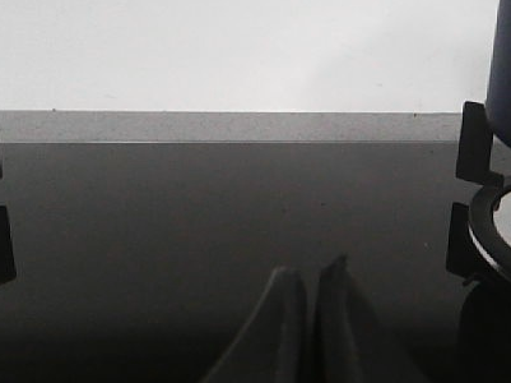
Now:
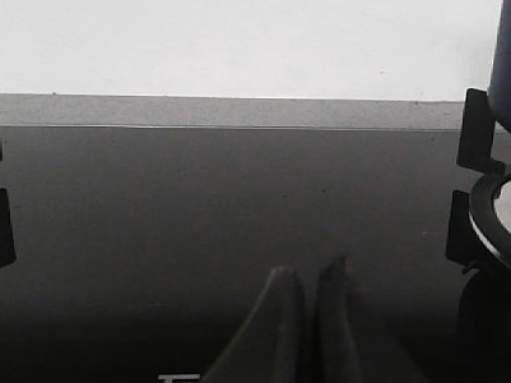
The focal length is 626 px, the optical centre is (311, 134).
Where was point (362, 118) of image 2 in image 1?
[361, 131]
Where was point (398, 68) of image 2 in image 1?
[396, 81]
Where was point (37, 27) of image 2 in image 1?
[37, 44]
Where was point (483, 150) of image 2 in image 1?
[482, 161]
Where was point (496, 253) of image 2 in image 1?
[495, 265]
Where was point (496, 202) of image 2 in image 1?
[495, 214]
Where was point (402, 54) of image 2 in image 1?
[399, 67]
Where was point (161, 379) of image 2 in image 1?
out of view
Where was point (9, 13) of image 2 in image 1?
[9, 31]
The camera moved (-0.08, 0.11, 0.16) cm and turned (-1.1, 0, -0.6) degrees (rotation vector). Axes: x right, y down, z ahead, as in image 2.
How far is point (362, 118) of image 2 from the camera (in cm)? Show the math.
Match in image 1: (361, 131)
Lens distortion: small
Corrected for the turn = (361, 131) rotated by (1.1, 0, 0.6) degrees = (361, 120)
Parallax in y = 120 - 118 = 2 px, too small to triangulate
Estimated depth ≈ 52.1 cm
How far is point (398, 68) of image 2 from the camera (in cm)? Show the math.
Match in image 1: (396, 81)
Lens distortion: small
Corrected for the turn = (396, 81) rotated by (1.1, 0, 0.6) degrees = (397, 70)
Parallax in y = 70 - 68 = 2 px, too small to triangulate
Estimated depth ≈ 56.7 cm
